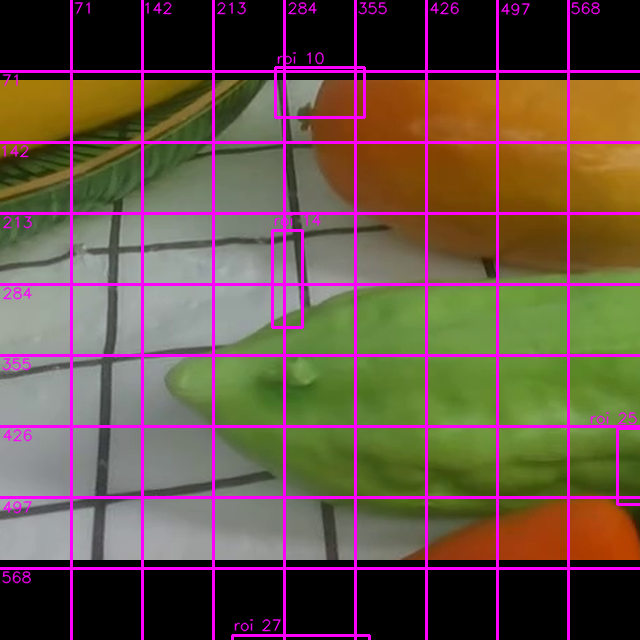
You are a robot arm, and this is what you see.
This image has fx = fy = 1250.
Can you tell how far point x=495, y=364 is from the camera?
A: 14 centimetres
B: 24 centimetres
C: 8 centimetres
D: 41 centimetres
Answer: B
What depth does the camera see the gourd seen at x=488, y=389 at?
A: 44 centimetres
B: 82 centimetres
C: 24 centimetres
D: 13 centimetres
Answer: C
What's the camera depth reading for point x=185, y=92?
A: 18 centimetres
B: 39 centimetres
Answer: B
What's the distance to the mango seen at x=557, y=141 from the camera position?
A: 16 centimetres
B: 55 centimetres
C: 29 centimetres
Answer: C
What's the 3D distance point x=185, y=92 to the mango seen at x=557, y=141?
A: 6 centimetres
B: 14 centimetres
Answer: B
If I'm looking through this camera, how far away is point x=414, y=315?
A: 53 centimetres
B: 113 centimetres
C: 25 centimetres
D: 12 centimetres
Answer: C
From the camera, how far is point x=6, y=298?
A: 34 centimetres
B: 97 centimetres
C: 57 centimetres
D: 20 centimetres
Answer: A
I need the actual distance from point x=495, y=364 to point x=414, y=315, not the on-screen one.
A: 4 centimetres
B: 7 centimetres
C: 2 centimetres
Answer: C
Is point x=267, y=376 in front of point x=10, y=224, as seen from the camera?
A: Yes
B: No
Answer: A
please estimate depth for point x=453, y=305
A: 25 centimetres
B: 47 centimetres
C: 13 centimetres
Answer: A
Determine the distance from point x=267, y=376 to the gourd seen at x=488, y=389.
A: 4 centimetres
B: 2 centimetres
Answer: A
